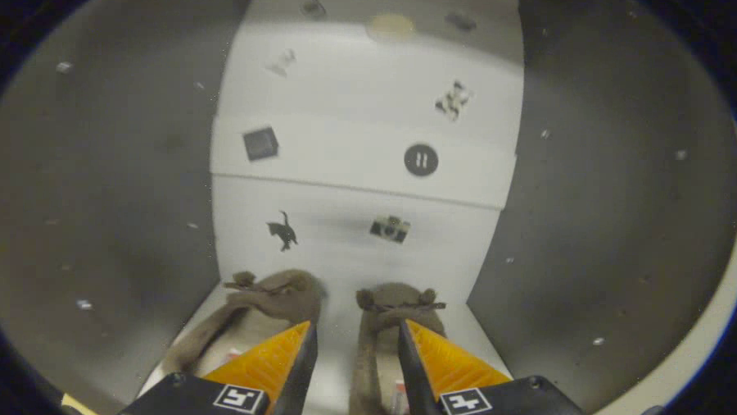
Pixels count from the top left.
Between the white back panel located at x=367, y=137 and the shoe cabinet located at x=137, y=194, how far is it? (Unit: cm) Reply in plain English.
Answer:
The actual distance between the shoe cabinet located at x=137, y=194 and the white back panel located at x=367, y=137 is close to 22.9 centimeters.
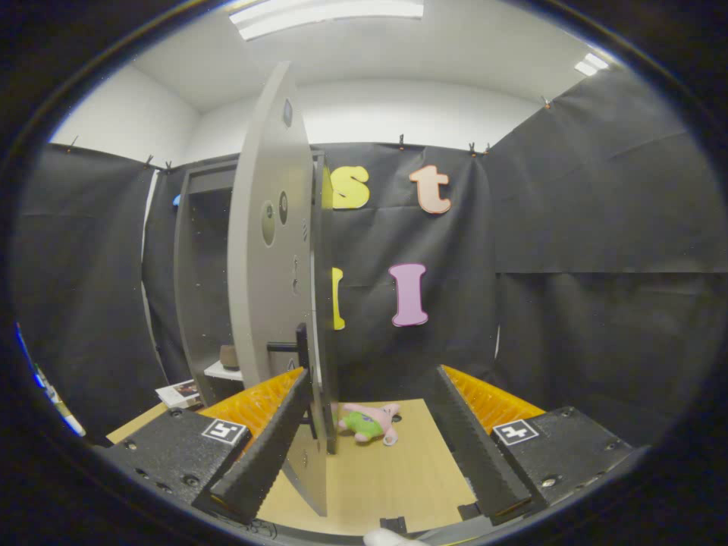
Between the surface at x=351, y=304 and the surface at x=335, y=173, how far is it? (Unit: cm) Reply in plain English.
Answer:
The actual distance between the surface at x=335, y=173 and the surface at x=351, y=304 is close to 71.4 centimeters.
